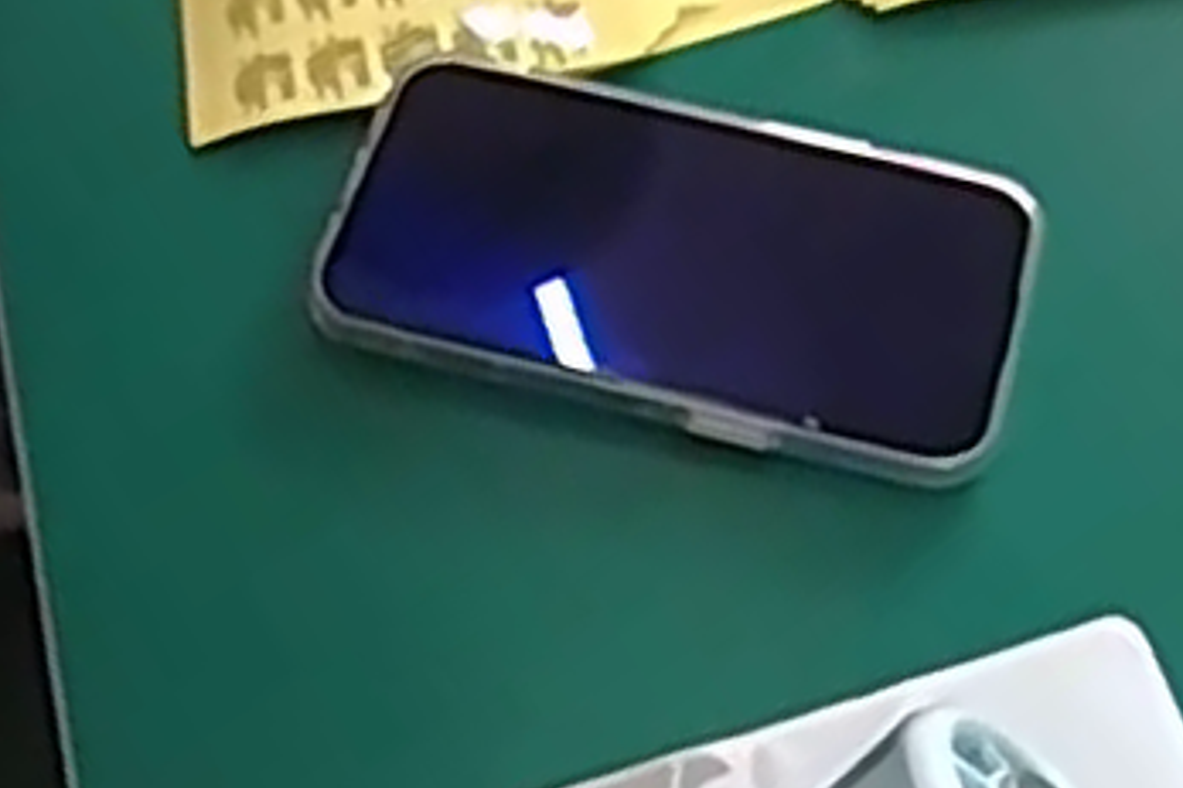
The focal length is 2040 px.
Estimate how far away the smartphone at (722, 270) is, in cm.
44.3
